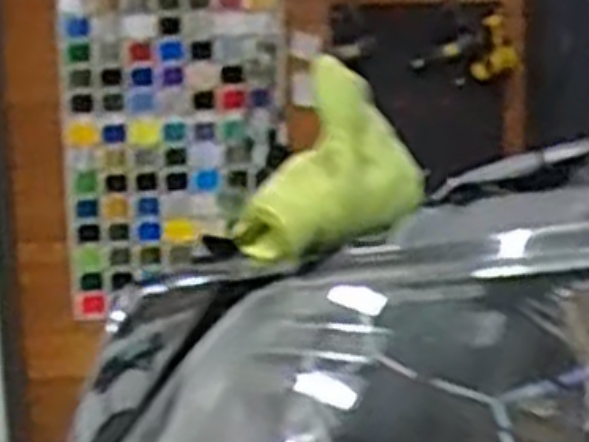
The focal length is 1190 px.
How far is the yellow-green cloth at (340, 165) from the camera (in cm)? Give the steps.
Endpoints: (351, 69), (258, 261)
Actual size ≈ 14.8 cm
Size in the image = √((351 - 258)² + (261 - 69)²) = 213 px
Depth = focal length · actual size / size in the image = 1190 · 14.8 / 213 = 82.7 cm
